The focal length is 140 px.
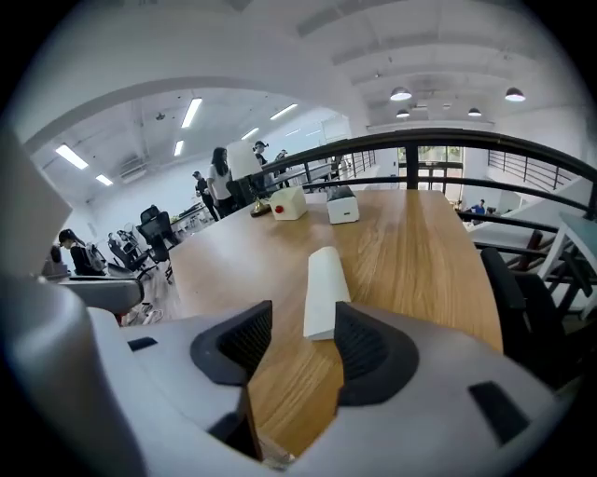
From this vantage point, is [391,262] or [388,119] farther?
[388,119]

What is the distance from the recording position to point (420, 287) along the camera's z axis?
0.171 metres

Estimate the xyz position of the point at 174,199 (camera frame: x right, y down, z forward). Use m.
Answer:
(-4.067, -1.148, 3.583)

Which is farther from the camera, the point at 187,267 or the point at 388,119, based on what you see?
the point at 388,119

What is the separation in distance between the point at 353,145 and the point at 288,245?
2.103 feet

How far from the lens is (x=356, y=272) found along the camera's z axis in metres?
0.240

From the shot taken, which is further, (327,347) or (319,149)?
(319,149)

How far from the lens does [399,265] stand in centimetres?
22.0

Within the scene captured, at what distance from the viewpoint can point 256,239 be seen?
471mm

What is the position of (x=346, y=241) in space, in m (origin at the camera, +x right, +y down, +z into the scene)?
(0.109, 0.015, 0.329)

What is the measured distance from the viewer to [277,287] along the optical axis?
0.847 feet

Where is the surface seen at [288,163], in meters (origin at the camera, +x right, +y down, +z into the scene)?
(-0.087, -0.513, 0.938)

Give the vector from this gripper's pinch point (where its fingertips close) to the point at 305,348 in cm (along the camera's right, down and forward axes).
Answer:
(1.3, 9.0, 4.3)

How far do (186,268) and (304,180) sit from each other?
2584mm

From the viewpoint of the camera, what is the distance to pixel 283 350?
152mm

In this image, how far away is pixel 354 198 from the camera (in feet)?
1.224

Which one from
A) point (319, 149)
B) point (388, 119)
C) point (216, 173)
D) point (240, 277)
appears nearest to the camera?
point (240, 277)

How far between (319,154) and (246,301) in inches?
33.05

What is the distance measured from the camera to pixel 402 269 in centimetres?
21.2

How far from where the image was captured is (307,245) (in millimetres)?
360

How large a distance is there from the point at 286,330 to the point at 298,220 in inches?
15.62

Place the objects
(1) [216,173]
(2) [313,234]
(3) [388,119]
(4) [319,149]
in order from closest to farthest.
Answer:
(2) [313,234]
(4) [319,149]
(1) [216,173]
(3) [388,119]

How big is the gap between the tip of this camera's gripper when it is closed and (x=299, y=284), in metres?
0.149

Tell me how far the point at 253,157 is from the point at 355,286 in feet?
2.311

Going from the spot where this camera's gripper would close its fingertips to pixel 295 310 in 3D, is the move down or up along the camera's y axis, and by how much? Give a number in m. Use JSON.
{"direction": "down", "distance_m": 0.065}

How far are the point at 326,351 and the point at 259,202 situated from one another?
72.8 cm

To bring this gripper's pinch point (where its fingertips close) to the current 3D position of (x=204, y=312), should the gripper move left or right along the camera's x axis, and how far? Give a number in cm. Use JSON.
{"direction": "left", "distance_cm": 18.9}
